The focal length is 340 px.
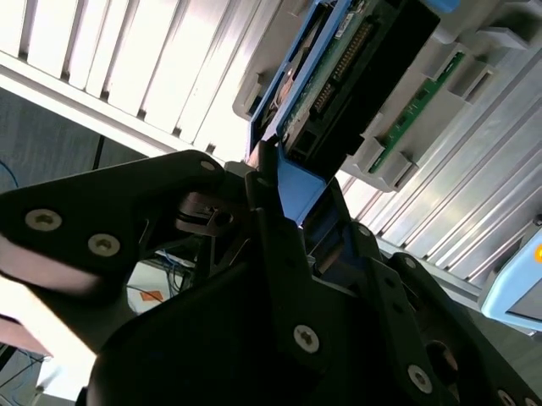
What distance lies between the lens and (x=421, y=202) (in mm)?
405

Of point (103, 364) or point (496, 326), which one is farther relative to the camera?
point (496, 326)

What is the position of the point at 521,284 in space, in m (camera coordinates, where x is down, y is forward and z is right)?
(0.106, 0.420, 0.318)

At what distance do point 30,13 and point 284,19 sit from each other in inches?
9.18

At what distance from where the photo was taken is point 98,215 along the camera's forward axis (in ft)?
0.24

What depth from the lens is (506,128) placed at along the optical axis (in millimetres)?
358

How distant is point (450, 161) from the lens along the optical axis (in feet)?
1.24

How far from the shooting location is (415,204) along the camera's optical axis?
1.333 feet

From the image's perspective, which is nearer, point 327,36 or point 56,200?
point 56,200

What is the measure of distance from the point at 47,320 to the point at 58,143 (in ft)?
4.68

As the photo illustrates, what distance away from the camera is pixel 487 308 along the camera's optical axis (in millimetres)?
445

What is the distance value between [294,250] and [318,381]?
0.107ft

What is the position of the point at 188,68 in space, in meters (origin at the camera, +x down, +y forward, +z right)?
(-0.131, 0.329, -0.080)

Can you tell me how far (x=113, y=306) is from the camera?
2.67 inches

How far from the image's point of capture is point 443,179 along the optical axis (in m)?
0.39

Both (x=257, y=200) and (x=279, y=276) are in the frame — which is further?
(x=257, y=200)

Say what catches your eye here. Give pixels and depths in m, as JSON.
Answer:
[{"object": "green circuit strip", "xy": [419, 101], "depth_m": 0.319}]

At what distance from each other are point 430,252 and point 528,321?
0.17m
